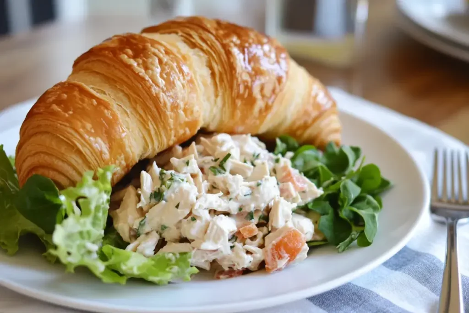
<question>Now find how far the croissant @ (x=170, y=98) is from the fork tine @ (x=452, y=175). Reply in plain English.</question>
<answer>Roughly 182 millimetres.</answer>
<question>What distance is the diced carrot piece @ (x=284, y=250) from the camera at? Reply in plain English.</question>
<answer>I'd say 391 millimetres.</answer>
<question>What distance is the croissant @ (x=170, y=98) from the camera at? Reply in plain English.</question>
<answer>About 427 millimetres.</answer>
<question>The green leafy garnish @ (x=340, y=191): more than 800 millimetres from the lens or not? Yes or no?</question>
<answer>No</answer>
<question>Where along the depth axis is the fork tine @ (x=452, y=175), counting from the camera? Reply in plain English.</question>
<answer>Somewhere near 485 millimetres.</answer>
